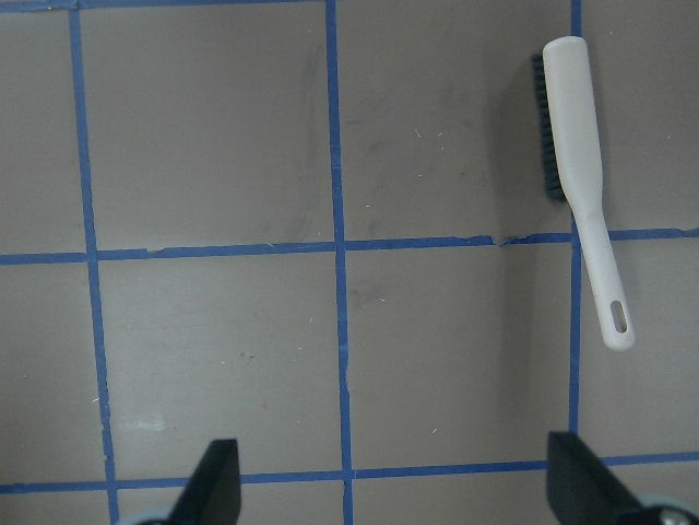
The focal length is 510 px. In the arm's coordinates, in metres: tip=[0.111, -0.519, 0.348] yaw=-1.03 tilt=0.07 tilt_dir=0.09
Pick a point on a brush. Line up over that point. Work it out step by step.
Brush: pixel (571, 159)
Going straight down, the gripper lands at: (356, 307)
Gap right in the picture: about 0.192 m
Gap up in the picture: about 0.135 m
Picture right, in the arm's axes = (cos(yaw), sin(yaw)) = (cos(-1.03), sin(-1.03)) = (0.515, -0.857)
Picture up, in the arm's axes = (-sin(yaw), cos(yaw)) = (0.857, 0.515)
Move = gap right * picture right + gap up * picture up = 0.192 * (0.515, -0.857) + 0.135 * (0.857, 0.515) = (0.215, -0.095) m
Goal = tip + move = (0.111, -0.519) + (0.215, -0.095) = (0.326, -0.614) m
Distance to move = sqrt(0.215^2 + (-0.095)^2) = 0.235 m
Lined up already (within 0.02 m)? 0.235 >= 0.02, so no
